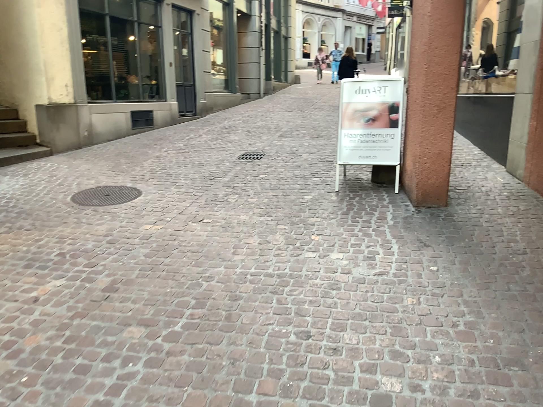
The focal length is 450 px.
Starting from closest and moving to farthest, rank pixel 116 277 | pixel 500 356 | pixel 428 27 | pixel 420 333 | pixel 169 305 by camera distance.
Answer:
pixel 500 356, pixel 420 333, pixel 169 305, pixel 116 277, pixel 428 27

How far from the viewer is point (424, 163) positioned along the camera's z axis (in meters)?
4.00

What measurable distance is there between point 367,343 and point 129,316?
1363 millimetres

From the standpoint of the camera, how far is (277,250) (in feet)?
11.3

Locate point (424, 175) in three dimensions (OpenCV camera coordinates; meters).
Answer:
(1.40, -0.25, 4.03)

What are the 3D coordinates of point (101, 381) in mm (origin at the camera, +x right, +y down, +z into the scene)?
(-771, 831, 2111)

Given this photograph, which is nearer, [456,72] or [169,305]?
[169,305]

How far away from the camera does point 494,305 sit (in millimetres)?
2561

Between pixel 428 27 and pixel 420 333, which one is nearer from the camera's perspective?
pixel 420 333

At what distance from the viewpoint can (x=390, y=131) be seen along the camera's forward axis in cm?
457

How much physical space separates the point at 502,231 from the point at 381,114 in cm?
167

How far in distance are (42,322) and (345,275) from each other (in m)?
1.87

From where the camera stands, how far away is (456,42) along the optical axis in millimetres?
3766

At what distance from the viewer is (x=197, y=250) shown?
3.55 m

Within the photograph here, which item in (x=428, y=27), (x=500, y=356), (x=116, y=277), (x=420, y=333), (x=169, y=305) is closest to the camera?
(x=500, y=356)

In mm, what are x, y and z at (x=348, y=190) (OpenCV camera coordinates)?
(849, -136, 4742)

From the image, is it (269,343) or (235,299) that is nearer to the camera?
(269,343)

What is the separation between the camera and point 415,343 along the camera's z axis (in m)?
2.27

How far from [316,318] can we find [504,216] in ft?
7.42

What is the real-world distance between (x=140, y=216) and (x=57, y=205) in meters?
1.04

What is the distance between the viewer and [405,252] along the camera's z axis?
3279 millimetres

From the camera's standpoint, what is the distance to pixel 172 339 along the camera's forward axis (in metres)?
2.40

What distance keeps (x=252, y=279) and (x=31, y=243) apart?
6.58 feet
